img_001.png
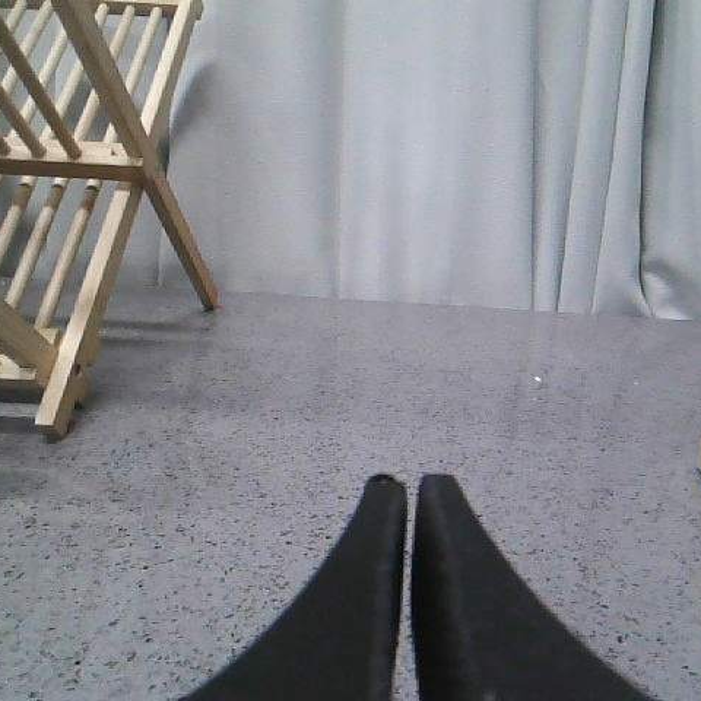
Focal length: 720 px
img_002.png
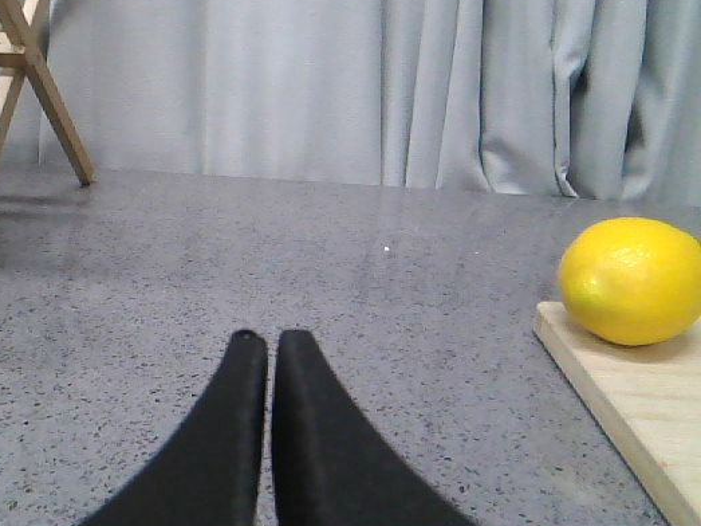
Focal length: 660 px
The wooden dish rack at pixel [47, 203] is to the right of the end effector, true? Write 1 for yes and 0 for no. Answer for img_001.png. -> 0
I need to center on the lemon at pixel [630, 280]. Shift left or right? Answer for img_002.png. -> Right.
